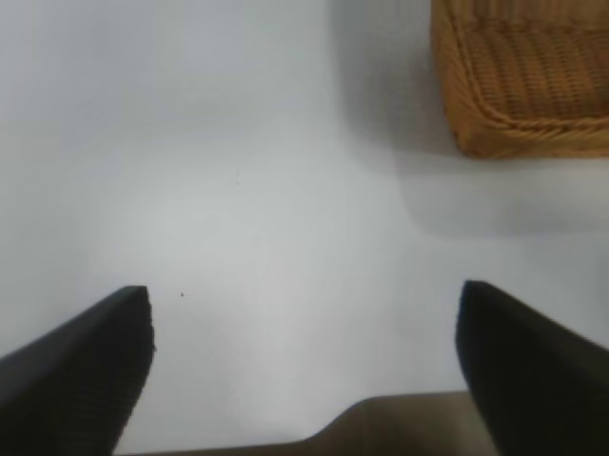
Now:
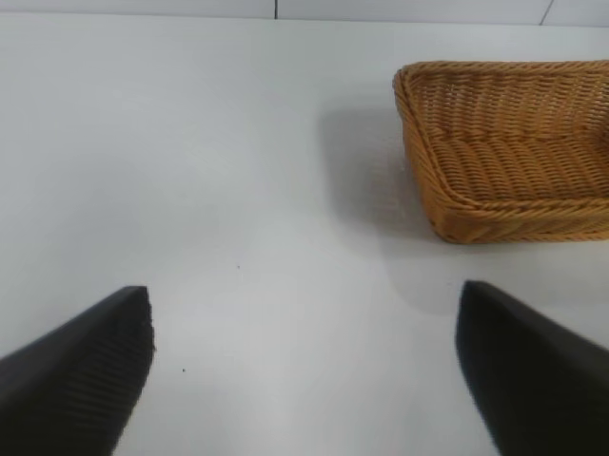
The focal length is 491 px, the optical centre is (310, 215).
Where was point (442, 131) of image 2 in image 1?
[475, 19]
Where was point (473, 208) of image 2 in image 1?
[508, 127]
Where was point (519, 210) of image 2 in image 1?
[560, 130]
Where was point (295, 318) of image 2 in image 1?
[299, 239]
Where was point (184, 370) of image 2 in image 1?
[182, 294]
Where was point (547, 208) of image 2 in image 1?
[593, 128]
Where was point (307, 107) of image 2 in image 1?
out of view
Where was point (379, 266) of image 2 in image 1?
[392, 182]
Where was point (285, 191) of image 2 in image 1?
[290, 90]
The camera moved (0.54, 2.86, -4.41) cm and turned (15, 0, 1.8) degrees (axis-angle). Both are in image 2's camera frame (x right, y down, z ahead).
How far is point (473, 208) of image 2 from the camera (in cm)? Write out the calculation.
Match in image 1: (508, 127)
Lens distortion: small
Corrected for the turn = (508, 127) rotated by (-15, 0, -1.8) degrees = (504, 250)
Shift in y = 250 - 208 = 42 px
Pixels from centre = 250 - 215 = 35 px
Depth = (focal length * move down - pixels from centre * move ahead) / shift = (491 * 2.86 - 35 * (-4.41)) / 42 = (1404.26 - (-154.35)) / 42 = 1558.61 / 42 = 37.1 cm
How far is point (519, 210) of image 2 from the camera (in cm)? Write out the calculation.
Match in image 1: (560, 130)
Lens distortion: small
Corrected for the turn = (560, 130) rotated by (-15, 0, -1.8) degrees = (556, 252)
Shift in y = 252 - 210 = 42 px
Pixels from centre = 252 - 215 = 37 px
Depth = (focal length * move down - pixels from centre * move ahead) / shift = (491 * 2.86 - 37 * (-4.41)) / 42 = (1404.26 - (-163.17)) / 42 = 1567.43 / 42 = 37.3 cm
